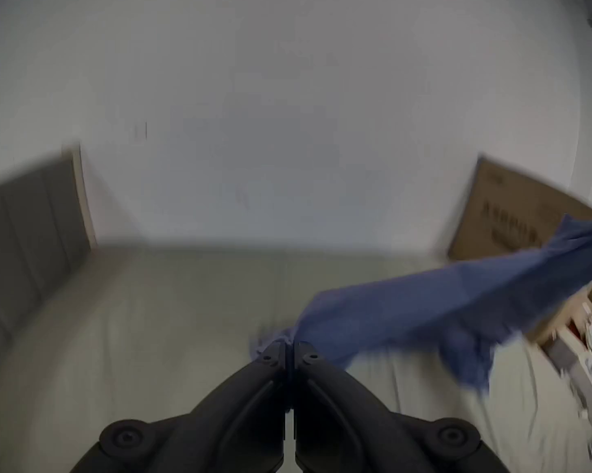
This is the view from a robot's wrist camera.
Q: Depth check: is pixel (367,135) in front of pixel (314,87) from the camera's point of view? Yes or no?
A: no
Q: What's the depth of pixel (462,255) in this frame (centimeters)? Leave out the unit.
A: 83.0
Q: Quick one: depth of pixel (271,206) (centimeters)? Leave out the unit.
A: 74.4
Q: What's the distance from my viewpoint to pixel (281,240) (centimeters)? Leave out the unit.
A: 79.3
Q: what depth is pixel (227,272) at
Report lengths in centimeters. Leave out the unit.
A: 56.7
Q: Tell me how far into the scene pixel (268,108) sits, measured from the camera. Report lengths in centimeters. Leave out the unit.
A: 59.5
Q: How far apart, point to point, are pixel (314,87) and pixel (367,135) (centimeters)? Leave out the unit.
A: 22.1
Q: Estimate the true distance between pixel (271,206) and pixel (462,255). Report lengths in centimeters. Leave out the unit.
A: 81.3
